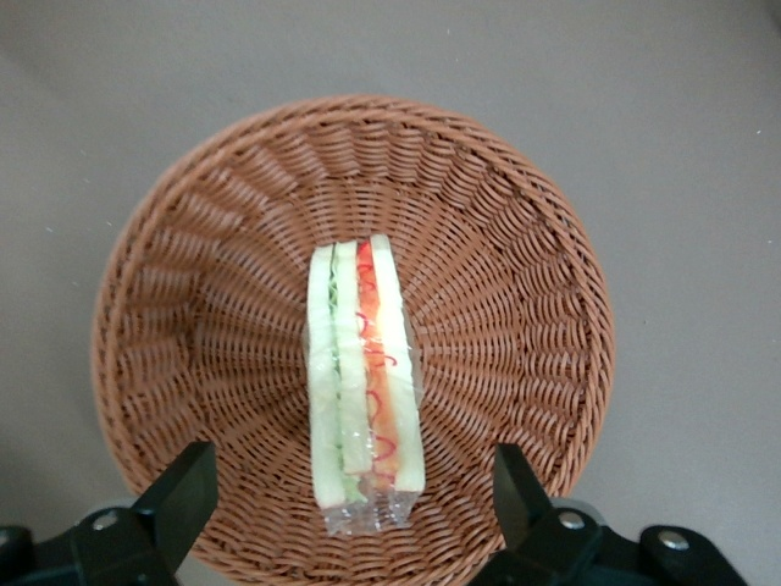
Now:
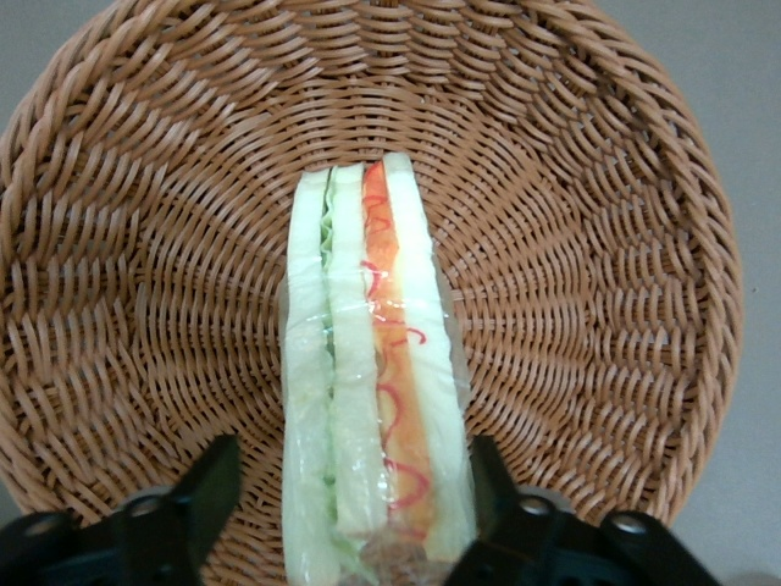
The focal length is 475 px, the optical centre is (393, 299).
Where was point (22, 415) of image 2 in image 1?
[127, 415]
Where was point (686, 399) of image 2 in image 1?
[580, 402]
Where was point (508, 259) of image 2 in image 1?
[459, 304]
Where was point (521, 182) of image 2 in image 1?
[468, 249]
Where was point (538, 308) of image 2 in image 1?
[482, 338]
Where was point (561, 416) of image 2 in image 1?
[502, 417]
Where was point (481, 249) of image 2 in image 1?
[440, 297]
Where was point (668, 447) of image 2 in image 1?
[569, 435]
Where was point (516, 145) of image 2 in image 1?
[465, 223]
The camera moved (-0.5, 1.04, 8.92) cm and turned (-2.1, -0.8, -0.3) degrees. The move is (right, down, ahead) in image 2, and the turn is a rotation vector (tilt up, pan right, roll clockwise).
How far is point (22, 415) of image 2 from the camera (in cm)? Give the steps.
Same point in image 1: (127, 415)
Lens distortion: small
Corrected for the turn = (127, 415) rotated by (2.1, 0.8, 0.3) degrees = (137, 395)
Disparity in x = 137 - 22 = 115 px
Pixels from centre = 137 - 393 = -256 px
Depth = (focal length * move right - pixels from centre * move ahead) / disparity = (475 * (-0.5) - (-256) * 8.92) / 115 = (-237.5 - (-2283.52)) / 115 = 2046.02 / 115 = 17.8 cm
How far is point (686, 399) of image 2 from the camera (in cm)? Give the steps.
Same point in image 1: (580, 402)
Lens distortion: small
Corrected for the turn = (580, 402) rotated by (2.1, 0.8, 0.3) degrees = (586, 385)
Disparity in x = 586 - 686 = -100 px
Pixels from centre = 586 - 393 = 193 px
Depth = (focal length * move right - pixels from centre * move ahead) / disparity = (475 * (-0.5) - 193 * 8.92) / (-100) = (-237.5 - 1721.56) / (-100) = -1959.06 / (-100) = 19.6 cm
